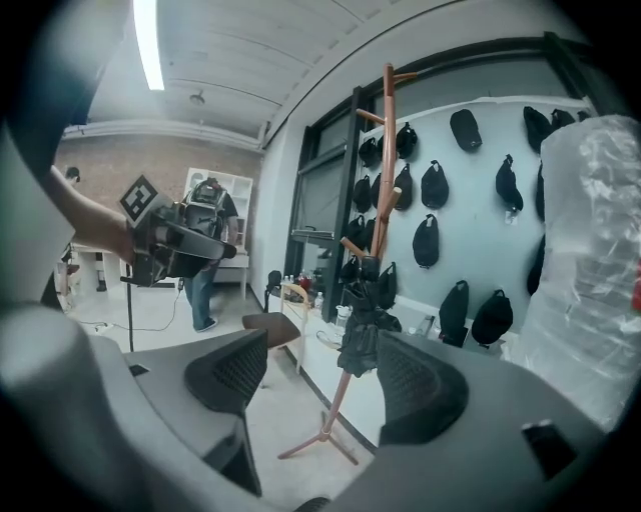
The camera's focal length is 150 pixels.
Prompt: How far apart are the spot at pixel (299, 260) and the spot at pixel (366, 301) in real space, point to point?
Response: about 1765 millimetres

Prompt: Would you say the spot at pixel (366, 301) lies more than 650 millimetres from where the camera is?
Response: nope

Prompt: How far into the scene is the spot at pixel (410, 268), counting from the camera?
Response: about 802 millimetres

Prompt: From this vantage point, how far off is the spot at pixel (254, 286)?
Response: about 2235 millimetres

Prompt: Tell me the distance from the viewpoint to the spot at pixel (272, 384).
Response: about 889 millimetres

Prompt: For this photo, is the spot at pixel (268, 208) or the spot at pixel (412, 230) closer to the camera?
Response: the spot at pixel (412, 230)

